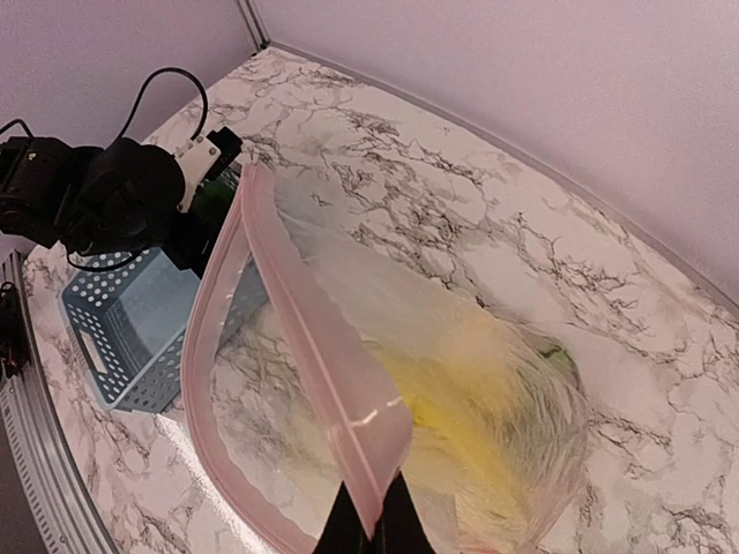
Query: Compare the depth of the point at x=68, y=300 and the point at x=651, y=342. Which is farther?
Result: The point at x=68, y=300.
Query: Is the point at x=191, y=506 or the point at x=24, y=338 the nearer one?
Result: The point at x=191, y=506.
Query: Which one is more in the foreground, the point at x=555, y=335 or the point at x=408, y=501?
Result: The point at x=408, y=501.
Query: Camera-to-point at x=176, y=261 range?
Result: 38.7 centimeters.
Query: What's the straight distance from the point at x=176, y=261 over to the point at x=24, y=338?
Result: 43.0 centimeters.
Query: how far apart the point at x=68, y=300 and the point at x=651, y=342
Result: 69.6 centimeters.
